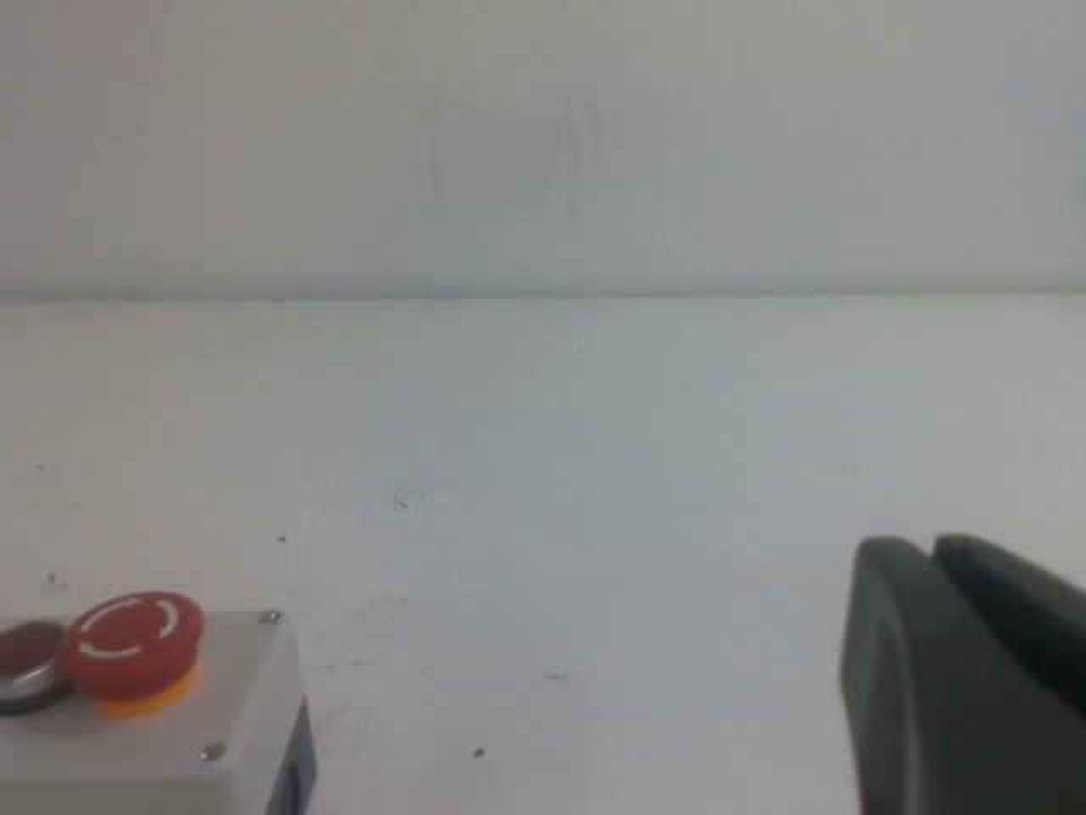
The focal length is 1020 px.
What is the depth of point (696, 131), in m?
0.70
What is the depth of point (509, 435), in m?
0.58
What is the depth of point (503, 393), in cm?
63.5
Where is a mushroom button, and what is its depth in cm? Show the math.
Pixel: (133, 637)
Edge pixels: (131, 595), (131, 715)
Apparent size = 715 - 595 = 120 px
True size ≈ 3.6 cm
Distance = focal length × true size / apparent size = 1020 × 3.6 / 120 = 30.6 cm
